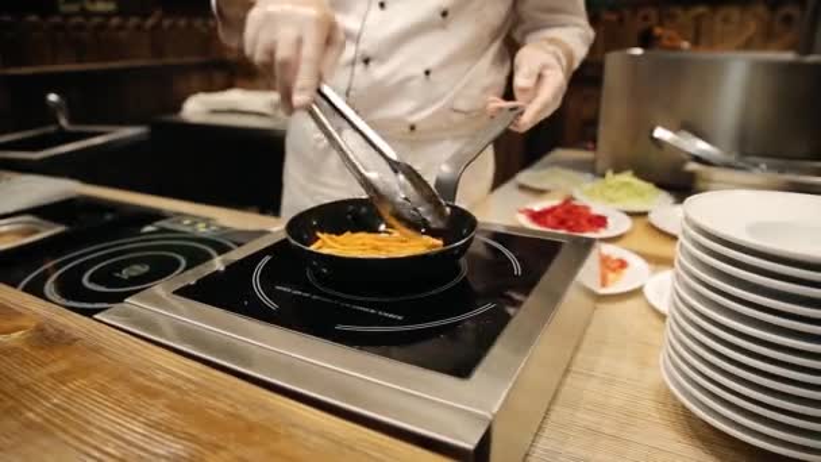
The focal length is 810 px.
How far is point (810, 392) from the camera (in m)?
0.730
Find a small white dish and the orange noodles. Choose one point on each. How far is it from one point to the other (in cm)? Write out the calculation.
Small white dish: at (606, 233), depth ~ 140.0 cm
Orange noodles: at (374, 243), depth ~ 96.8 cm
Gap across the image ~ 38.2 cm
Depth gap = 140.0 - 96.8 = 43.2 cm
Total distance = sqrt(gap across the image**2 + depth gap**2) = sqrt(38.2**2 + 43.2**2) = 57.7 cm
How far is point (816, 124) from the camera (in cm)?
153.7
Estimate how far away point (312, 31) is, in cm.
92.6
